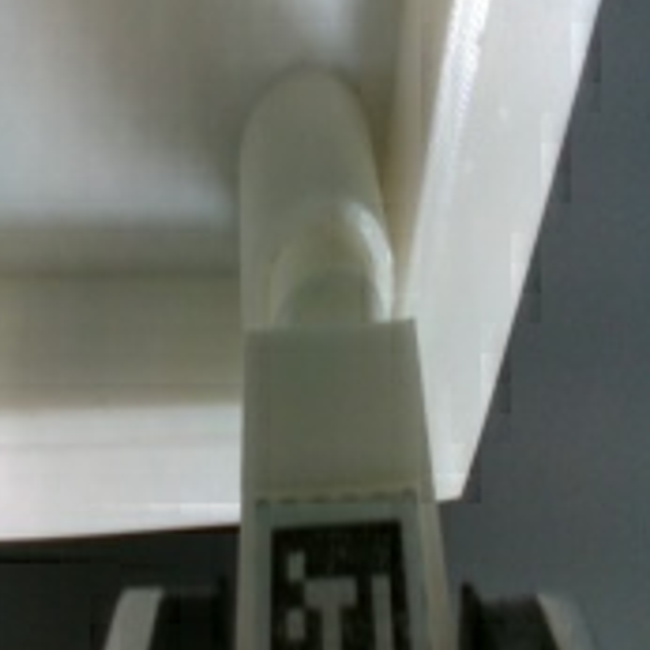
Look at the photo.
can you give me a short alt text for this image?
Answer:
close-up of a white post with a printed marker at the corner of a rimmed white piece, over a dark grey background.
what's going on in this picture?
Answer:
a white post-like piece with a black and white printed marker sits between the gripper's fingers, lined up at the corner of a larger white piece with raised edges.
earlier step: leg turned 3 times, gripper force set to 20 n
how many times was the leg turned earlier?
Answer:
3 times
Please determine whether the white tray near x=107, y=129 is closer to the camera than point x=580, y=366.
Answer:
Yes
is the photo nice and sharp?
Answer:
no, it's soft and blurry
